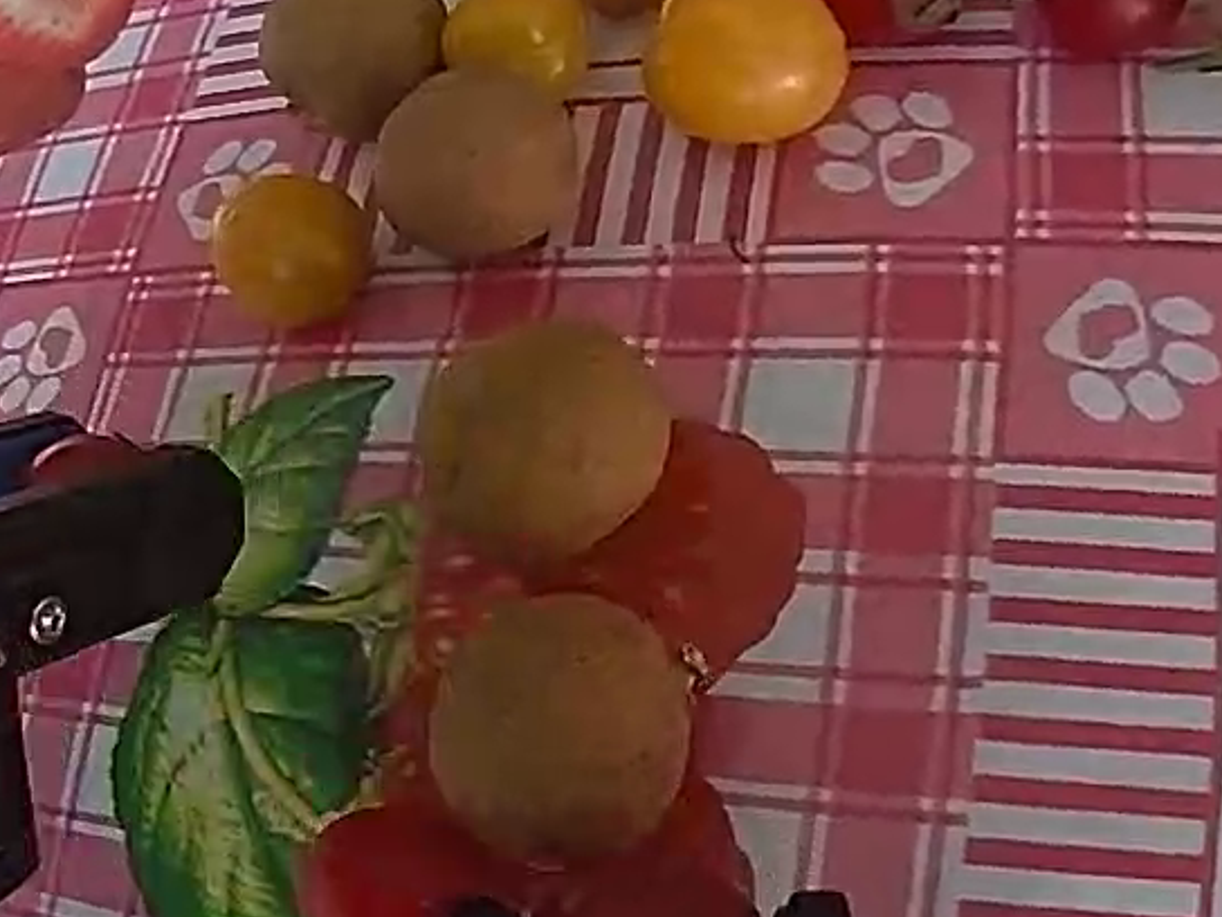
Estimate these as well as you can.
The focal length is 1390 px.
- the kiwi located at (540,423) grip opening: 3 cm.
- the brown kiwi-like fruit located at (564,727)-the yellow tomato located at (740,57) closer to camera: The brown kiwi-like fruit.
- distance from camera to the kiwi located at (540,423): 14 cm.
